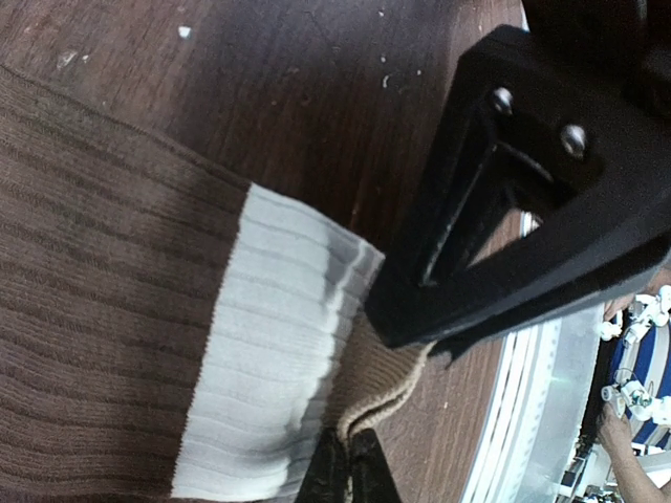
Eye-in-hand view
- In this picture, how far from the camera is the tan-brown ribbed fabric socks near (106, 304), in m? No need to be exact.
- 0.06 m
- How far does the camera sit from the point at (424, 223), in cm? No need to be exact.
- 8 cm
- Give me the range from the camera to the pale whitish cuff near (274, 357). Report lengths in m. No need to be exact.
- 0.09 m
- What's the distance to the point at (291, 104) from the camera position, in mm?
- 86 mm
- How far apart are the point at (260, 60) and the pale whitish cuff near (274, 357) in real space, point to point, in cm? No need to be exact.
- 8 cm
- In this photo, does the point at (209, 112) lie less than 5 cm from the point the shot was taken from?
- no
